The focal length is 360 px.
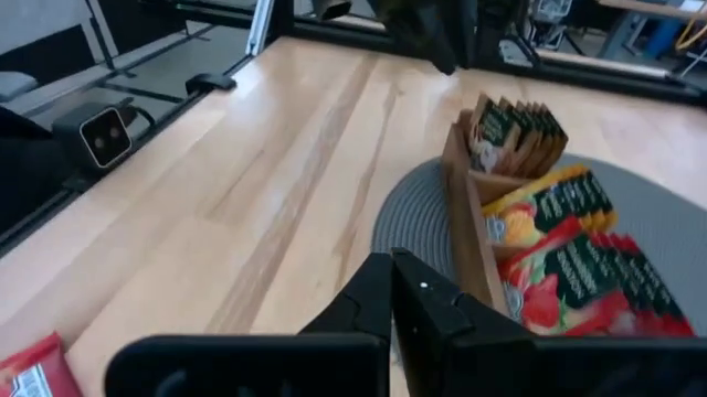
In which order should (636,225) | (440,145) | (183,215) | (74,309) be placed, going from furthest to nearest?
1. (440,145)
2. (636,225)
3. (183,215)
4. (74,309)

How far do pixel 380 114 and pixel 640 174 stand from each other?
305 mm

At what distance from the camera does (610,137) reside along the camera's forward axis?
467mm

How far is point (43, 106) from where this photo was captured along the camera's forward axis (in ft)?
6.182

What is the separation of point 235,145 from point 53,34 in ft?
7.422

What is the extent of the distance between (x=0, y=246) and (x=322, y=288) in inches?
9.03

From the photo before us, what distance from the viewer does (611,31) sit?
1.919 m

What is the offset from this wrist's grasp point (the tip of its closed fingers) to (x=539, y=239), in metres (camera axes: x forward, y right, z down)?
(0.127, 0.108, 0.006)

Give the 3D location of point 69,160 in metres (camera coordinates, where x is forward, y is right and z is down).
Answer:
(0.307, -0.247, -0.035)

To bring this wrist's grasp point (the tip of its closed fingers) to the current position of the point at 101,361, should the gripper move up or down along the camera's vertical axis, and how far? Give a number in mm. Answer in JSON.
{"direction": "down", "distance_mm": 71}

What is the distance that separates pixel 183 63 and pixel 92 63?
0.528m

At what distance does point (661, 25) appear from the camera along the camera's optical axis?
110.01 inches

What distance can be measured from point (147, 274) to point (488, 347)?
259 millimetres

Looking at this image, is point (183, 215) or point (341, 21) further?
point (341, 21)

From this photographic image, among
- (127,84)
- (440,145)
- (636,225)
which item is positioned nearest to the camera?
(636,225)

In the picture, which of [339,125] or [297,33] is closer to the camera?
[339,125]

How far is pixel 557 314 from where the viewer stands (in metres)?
0.193

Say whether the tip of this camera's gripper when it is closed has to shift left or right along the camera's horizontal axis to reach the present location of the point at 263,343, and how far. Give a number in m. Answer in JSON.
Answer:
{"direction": "left", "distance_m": 0.020}

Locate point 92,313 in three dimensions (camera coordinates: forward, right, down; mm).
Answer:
(222, -165, 69)

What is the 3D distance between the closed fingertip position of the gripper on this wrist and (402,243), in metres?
0.183

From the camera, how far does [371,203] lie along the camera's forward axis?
32.5cm

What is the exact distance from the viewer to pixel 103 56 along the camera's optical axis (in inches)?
86.80

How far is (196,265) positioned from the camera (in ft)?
0.842

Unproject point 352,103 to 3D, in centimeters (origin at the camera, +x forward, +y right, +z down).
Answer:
(47.0, -0.7, -12.8)

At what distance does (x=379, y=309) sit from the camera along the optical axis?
0.069 meters

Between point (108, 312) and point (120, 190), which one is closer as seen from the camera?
point (108, 312)

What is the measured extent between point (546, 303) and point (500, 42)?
537 mm
